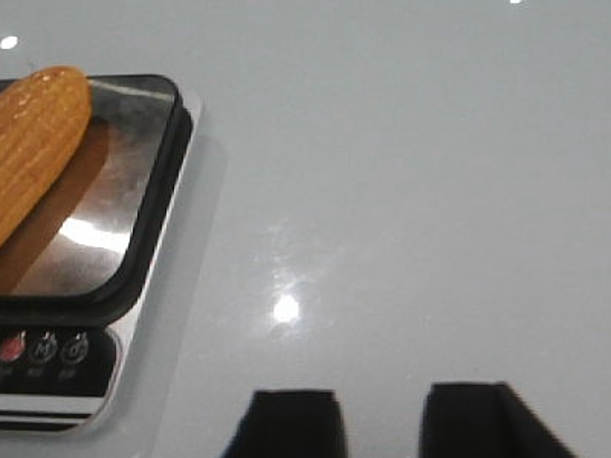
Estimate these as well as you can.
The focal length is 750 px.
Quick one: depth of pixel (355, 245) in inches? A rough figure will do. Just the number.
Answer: 14
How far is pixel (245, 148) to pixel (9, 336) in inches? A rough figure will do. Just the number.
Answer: 6
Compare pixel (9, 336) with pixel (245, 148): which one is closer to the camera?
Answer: pixel (9, 336)
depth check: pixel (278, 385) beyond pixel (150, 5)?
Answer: no
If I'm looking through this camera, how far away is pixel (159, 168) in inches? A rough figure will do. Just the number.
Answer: 15
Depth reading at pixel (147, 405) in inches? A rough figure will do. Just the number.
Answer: 13
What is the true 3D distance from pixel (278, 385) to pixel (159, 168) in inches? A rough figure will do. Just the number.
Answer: 5
